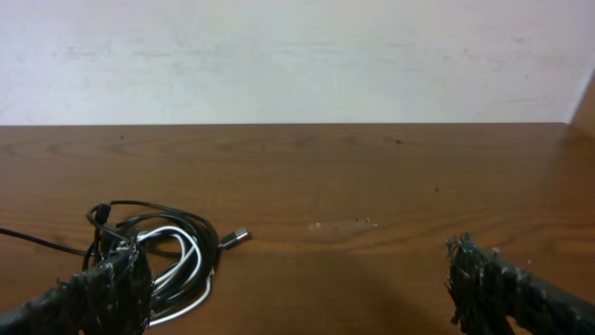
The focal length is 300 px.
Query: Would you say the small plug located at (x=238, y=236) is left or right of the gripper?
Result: left
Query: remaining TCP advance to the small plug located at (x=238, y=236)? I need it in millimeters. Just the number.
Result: 195
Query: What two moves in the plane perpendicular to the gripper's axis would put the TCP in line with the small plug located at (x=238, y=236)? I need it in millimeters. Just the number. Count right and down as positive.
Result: [-63, 136]
